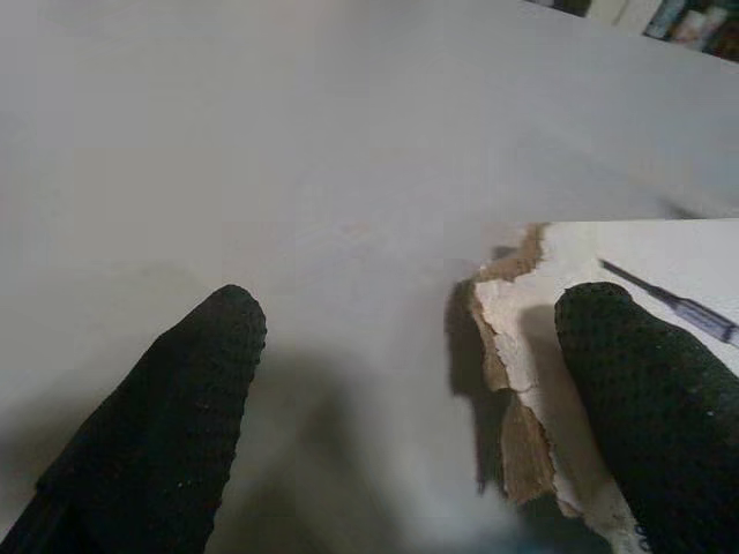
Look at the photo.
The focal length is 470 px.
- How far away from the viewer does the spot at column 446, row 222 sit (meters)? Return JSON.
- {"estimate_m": 0.158}
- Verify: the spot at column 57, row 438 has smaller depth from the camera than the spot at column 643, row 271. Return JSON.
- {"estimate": true}
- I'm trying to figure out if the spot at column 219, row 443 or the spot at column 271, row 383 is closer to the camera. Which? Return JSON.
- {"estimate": "spot at column 219, row 443"}
